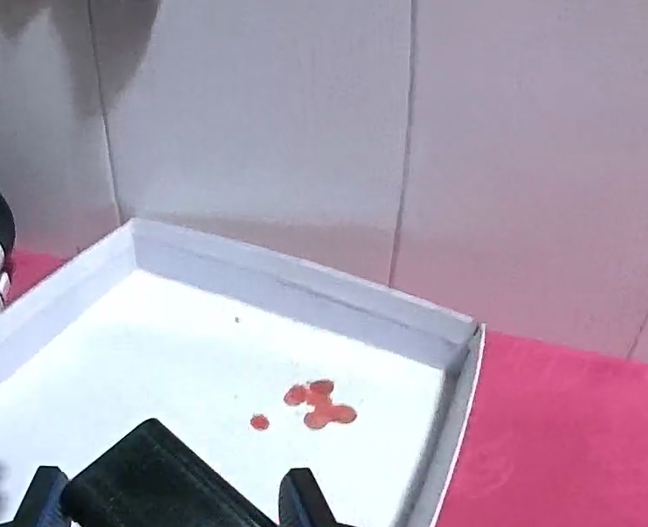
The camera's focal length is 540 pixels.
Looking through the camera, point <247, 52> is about 30 cm away.
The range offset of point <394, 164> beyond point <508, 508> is 8 cm.
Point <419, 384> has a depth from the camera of 31 cm.
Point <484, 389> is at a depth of 31 cm.
